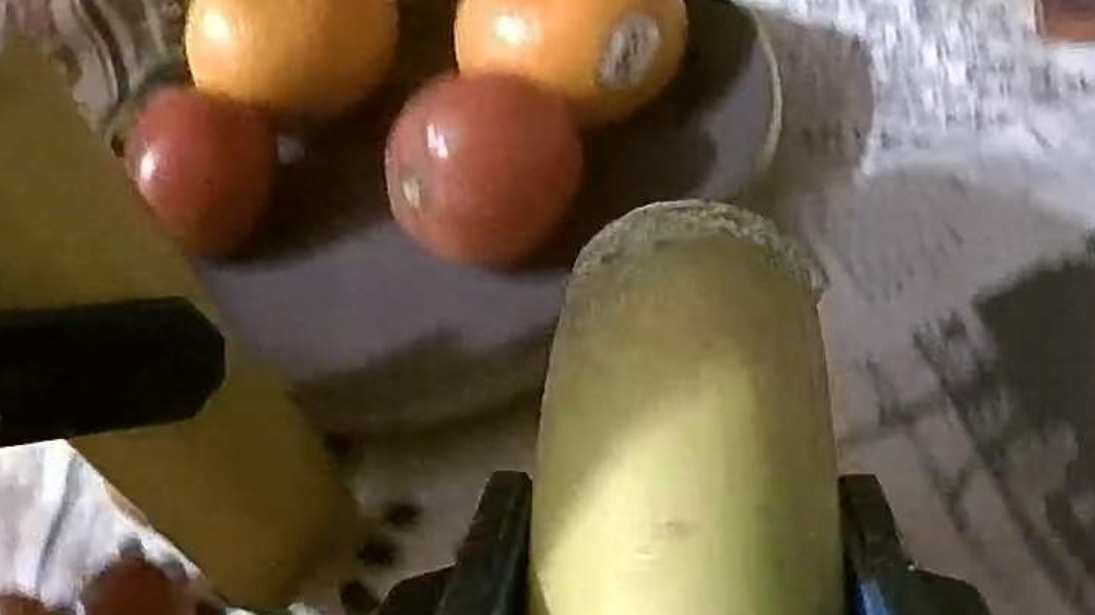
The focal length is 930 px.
Prompt: Width of the red tomato at <479, 154> greater than 0.09 m? True or false?
Response: False.

Prompt: Camera-to-red tomato at <479, 154> range (meters)? A rough figure will do.
Response: It's about 0.20 m away.

Prompt: How much distance separates the camera from the dark plate at <387, 336> (meters)? A rough figure will do.
Response: Roughly 0.21 m.

